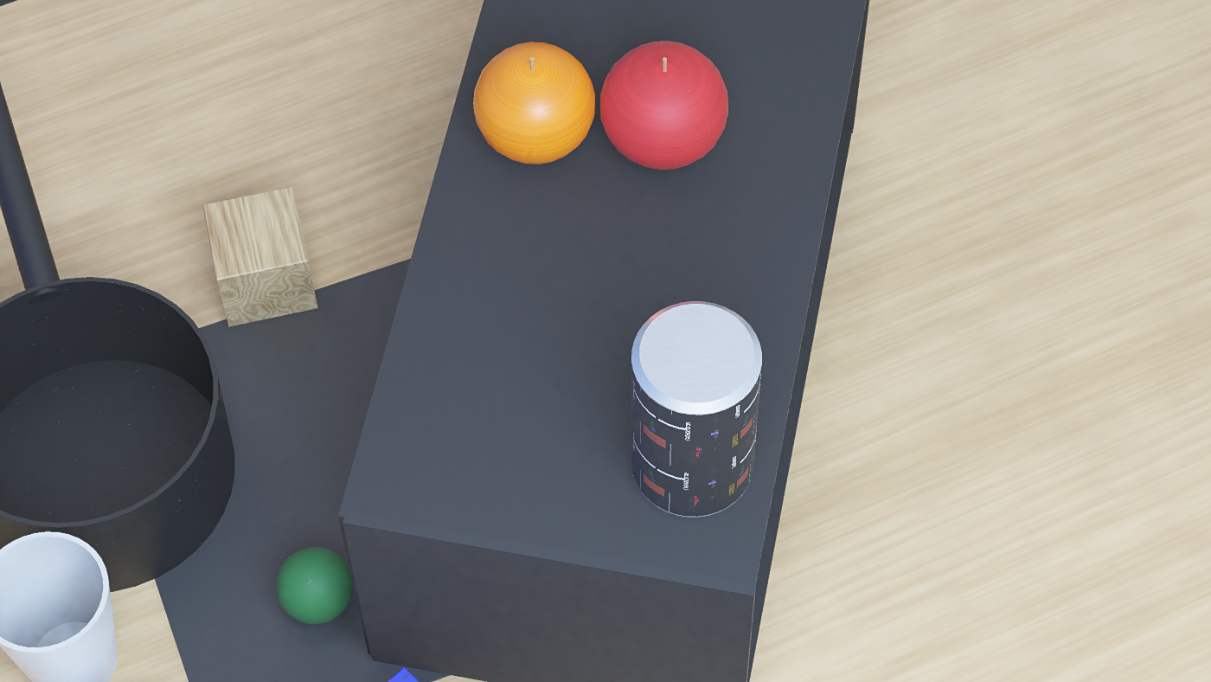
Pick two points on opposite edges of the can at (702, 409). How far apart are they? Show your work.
True size ≈ 6.4 cm
Edge pixels: (631, 409), (758, 409)
Size in pixels = 758 - 631 = 127 px
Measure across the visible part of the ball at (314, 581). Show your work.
True size ≈ 4.4 cm
Edge pixels: (314, 548), (314, 623)
Size in pixels = 623 - 548 = 75 px
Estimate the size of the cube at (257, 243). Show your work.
True size ≈ 8.0 cm
Edge pixels: (247, 195), (272, 317)
Size in pixels = √((272 - 247)² + (317 - 195)²) = 125 px
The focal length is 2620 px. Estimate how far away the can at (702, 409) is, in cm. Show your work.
Distance from the camera = focal length × true size / size in pixels = 2620 × 6.4 / 127 = 132.0 cm
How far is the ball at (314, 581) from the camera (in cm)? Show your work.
Distance from the camera = focal length × true size / size in pixels = 2620 × 4.4 / 75 = 153.7 cm
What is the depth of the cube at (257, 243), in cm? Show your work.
Distance from the camera = focal length × true size / size in pixels = 2620 × 8.0 / 125 = 167.7 cm
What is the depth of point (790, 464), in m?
1.628
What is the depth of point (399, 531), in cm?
140.3
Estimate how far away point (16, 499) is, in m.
1.617
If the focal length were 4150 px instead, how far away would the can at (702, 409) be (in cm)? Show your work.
Distance from the camera = focal length × true size / size in pixels = 4150 × 6.4 / 127 = 209.1 cm
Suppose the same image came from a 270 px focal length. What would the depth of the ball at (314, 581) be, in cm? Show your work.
Distance from the camera = focal length × true size / size in pixels = 270 × 4.4 / 75 = 15.8 cm
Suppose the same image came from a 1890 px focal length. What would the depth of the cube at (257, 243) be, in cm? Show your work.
Distance from the camera = focal length × true size / size in pixels = 1890 × 8.0 / 125 = 121.0 cm
